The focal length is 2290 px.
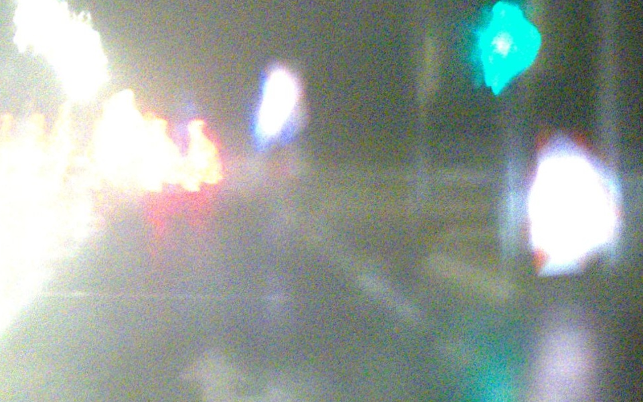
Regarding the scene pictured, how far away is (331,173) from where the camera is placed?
212 ft

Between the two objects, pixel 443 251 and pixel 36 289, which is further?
pixel 443 251

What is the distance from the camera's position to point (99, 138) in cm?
7934

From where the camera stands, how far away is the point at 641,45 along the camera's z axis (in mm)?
23276

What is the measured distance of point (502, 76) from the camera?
2341cm

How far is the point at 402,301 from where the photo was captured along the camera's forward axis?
20.1 meters

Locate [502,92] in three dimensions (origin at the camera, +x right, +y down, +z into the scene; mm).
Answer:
(1841, -1094, 23414)

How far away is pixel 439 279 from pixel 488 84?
6.67ft

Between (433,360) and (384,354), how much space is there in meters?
0.49

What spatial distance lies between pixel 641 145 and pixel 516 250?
164cm

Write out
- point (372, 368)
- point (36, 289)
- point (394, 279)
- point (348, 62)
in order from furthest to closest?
point (348, 62) > point (394, 279) > point (36, 289) > point (372, 368)

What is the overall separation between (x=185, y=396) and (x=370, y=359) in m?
2.51

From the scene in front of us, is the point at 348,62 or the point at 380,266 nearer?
the point at 380,266

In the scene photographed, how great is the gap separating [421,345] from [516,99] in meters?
8.25

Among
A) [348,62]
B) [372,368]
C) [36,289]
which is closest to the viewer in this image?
[372,368]

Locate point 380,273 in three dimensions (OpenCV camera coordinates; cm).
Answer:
(61, 75, 2424)

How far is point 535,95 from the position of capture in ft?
88.3

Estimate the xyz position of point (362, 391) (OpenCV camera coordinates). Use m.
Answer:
(0.23, 1.05, 12.81)

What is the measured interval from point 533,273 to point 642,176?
1482 millimetres

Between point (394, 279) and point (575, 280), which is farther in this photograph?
point (394, 279)

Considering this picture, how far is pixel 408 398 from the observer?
41.9 feet

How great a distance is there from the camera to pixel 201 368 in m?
14.0

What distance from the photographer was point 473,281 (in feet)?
76.7
